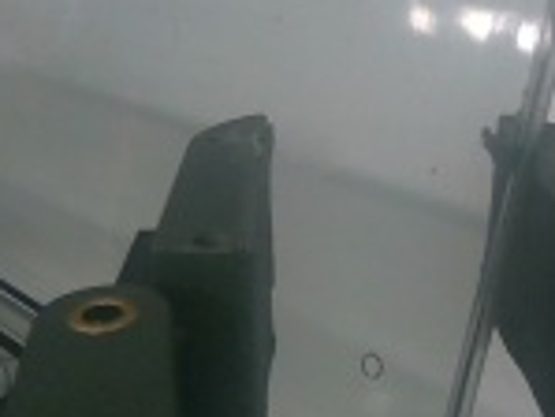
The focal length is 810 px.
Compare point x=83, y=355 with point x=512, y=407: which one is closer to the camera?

Of point x=83, y=355 and point x=512, y=407, the lower depth value goes to point x=83, y=355.

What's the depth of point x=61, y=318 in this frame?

From the lens, point x=61, y=318 is about 73 mm away.

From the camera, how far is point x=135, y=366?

The distance between the lens and point x=135, y=366 is 65 mm.

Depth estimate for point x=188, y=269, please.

Point x=188, y=269 sits 75 mm from the camera.

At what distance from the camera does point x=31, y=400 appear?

In camera coordinates, point x=31, y=400 has a depth of 62 mm.

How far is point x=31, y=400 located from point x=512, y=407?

Measured point to point, point x=31, y=400 and point x=512, y=407 are 105 mm apart.

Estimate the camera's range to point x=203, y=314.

In camera coordinates, point x=203, y=314 has a depth of 75 mm.

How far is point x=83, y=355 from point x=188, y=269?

The distance separating point x=83, y=355 and point x=188, y=269 is roughly 13 mm.

